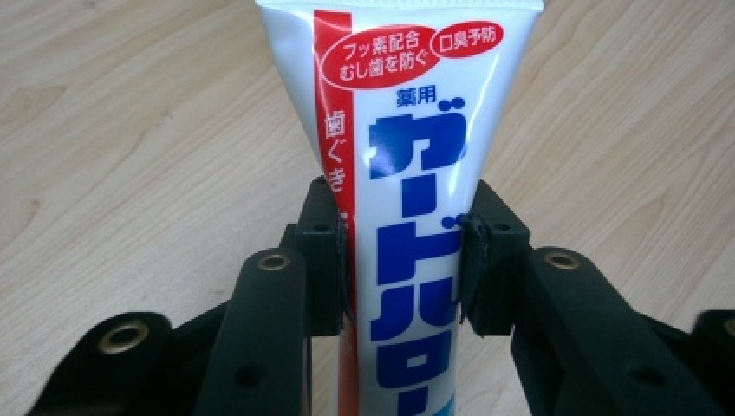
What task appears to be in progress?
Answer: Grasping a tube with a gripper.
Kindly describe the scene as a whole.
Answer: Two black gripper fingers, with brass-coloured rings at their joints, close on a tube from its left and right sides. The tube is mostly white, with a red stripe, red ovals and large blue Japanese characters. Behind it is a pale surface with a wood-grain pattern.
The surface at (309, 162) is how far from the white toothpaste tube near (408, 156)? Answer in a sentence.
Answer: The 3D distance between the white toothpaste tube near (408, 156) and the surface at (309, 162) comes to 14.1 cm.
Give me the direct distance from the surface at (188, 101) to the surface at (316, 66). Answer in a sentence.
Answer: The straight-line distance between the surface at (188, 101) and the surface at (316, 66) is 18.6 cm.
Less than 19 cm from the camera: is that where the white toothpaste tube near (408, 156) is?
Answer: yes
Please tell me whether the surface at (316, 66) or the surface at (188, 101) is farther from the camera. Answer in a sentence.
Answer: Measured from the camera, the farther of the surface at (316, 66) and the surface at (188, 101) is the surface at (188, 101).
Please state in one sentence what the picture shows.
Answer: The picture shows a white tube with red and blue Japanese lettering held between the black jaws of a gripper above a light wood-grain surface.
